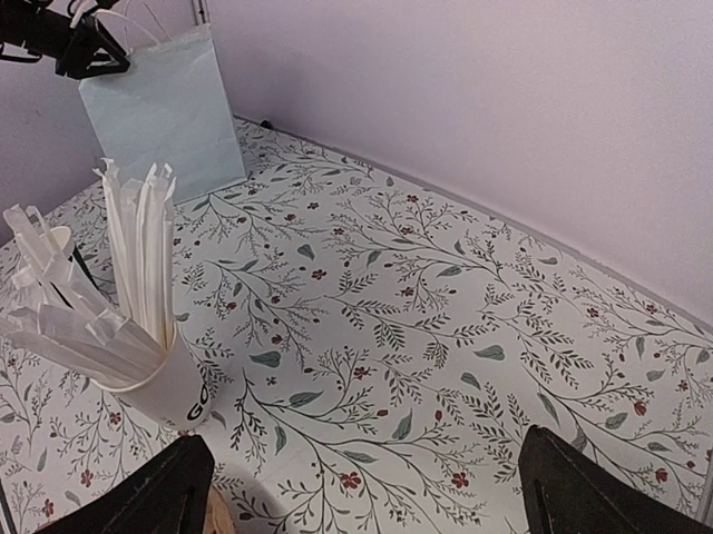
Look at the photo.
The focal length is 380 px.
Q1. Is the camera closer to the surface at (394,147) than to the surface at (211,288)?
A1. No

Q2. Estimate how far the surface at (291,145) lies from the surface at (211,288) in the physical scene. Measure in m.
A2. 0.372 meters

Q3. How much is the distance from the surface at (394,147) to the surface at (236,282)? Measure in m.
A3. 0.342 meters

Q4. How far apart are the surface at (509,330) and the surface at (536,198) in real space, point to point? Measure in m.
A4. 0.210 meters

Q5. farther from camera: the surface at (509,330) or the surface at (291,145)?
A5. The surface at (291,145)

